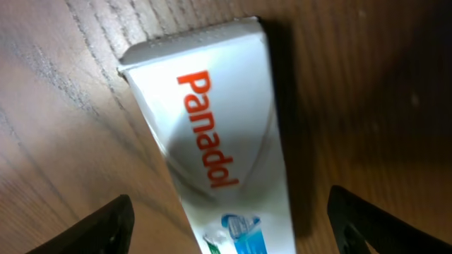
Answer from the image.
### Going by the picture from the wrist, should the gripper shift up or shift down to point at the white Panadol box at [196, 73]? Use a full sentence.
In image space, the end effector points at the white Panadol box after moving up.

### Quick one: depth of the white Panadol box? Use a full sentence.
The range from the camera to the white Panadol box is 7.2 centimeters.

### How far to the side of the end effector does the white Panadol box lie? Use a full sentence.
To be in line with the white Panadol box, the fingertips should slide 0.8 centimeters to the left.

